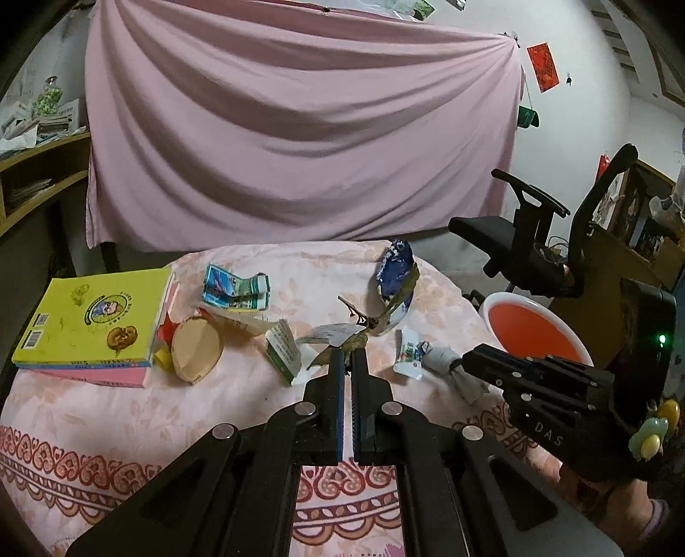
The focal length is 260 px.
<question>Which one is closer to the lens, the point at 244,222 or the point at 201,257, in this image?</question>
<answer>The point at 201,257.</answer>
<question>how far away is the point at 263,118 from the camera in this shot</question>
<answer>686 millimetres.</answer>
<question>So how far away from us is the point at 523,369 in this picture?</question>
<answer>153 millimetres.</answer>
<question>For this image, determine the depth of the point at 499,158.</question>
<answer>1071 millimetres.</answer>
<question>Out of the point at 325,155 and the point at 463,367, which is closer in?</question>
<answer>The point at 463,367.</answer>
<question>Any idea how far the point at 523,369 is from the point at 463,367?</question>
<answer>48 millimetres.</answer>
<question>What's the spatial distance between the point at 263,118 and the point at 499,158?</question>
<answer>1143 millimetres.</answer>
